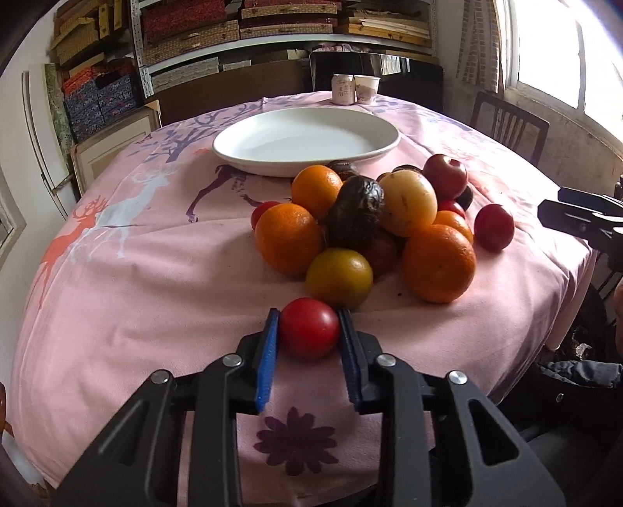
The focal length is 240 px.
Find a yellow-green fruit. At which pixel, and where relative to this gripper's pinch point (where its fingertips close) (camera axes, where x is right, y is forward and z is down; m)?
(339, 277), offset (0.016, -0.012, -0.025)

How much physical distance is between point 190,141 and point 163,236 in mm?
322

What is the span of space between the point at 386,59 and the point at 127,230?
3.087 meters

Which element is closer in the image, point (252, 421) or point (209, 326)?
point (252, 421)

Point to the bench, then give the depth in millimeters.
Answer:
(136, 272), 166 millimeters

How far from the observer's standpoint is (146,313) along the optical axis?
139mm

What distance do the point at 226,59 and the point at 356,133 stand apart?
1.282m

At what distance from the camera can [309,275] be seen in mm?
126

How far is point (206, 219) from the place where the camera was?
0.217m

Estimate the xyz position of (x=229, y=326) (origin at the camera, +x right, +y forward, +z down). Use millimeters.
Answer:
(-46, 130, 40)

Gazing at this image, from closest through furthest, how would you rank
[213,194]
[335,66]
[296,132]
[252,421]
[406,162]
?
[252,421], [213,194], [406,162], [296,132], [335,66]

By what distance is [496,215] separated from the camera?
0.479 feet

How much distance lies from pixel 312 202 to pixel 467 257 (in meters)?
0.101

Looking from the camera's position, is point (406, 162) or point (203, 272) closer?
point (203, 272)

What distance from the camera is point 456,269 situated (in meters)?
0.109

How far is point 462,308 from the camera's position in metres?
0.121

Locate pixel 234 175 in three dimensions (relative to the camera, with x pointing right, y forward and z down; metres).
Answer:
(-0.090, 0.273, -0.100)

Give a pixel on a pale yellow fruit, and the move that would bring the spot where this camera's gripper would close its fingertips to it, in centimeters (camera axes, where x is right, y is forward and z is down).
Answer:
(409, 203), offset (5.8, -0.3, -6.6)

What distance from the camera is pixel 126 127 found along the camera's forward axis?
88.5 centimetres

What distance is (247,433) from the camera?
8.1 centimetres

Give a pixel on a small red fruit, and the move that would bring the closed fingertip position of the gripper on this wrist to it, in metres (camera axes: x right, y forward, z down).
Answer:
(310, 327), offset (0.001, -0.028, -0.004)
